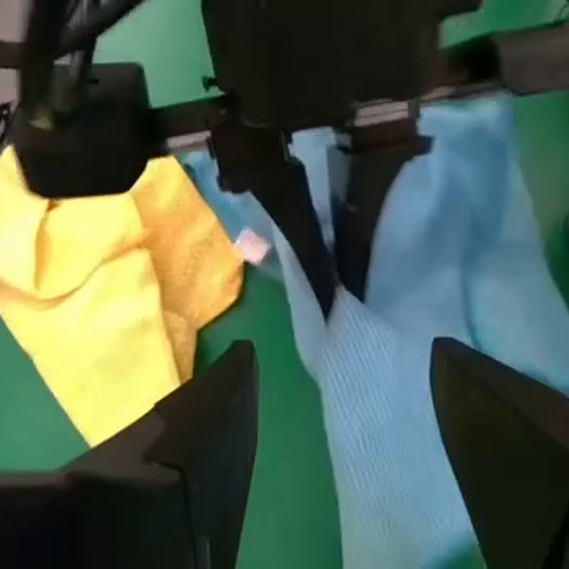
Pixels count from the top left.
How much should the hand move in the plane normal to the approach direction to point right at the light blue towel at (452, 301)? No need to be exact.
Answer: right 8cm / down 5cm
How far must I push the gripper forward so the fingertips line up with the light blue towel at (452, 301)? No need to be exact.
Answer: 17cm
